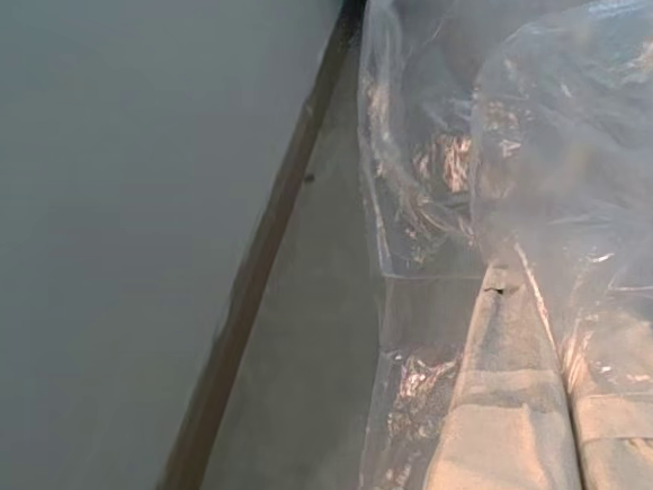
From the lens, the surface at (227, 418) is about 0.99 m away.
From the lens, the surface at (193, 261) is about 0.96 m away.
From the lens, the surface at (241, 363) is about 1.06 m away.
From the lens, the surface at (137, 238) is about 0.82 m away.
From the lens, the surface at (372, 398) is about 0.96 m away.
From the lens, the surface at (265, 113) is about 1.21 m away.
